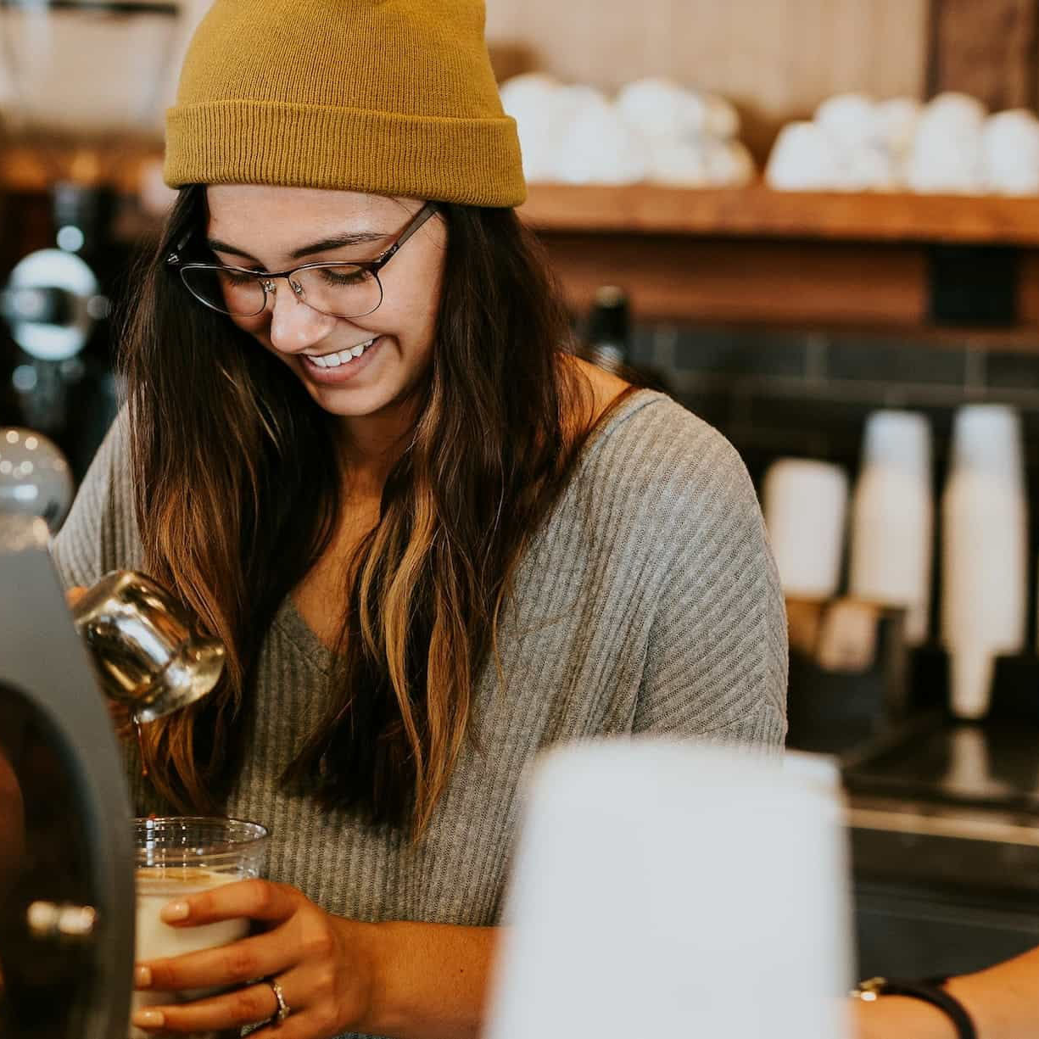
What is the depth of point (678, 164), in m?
2.49
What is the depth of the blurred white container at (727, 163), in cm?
249.2
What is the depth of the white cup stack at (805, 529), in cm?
249.4
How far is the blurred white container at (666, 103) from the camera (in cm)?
248.0
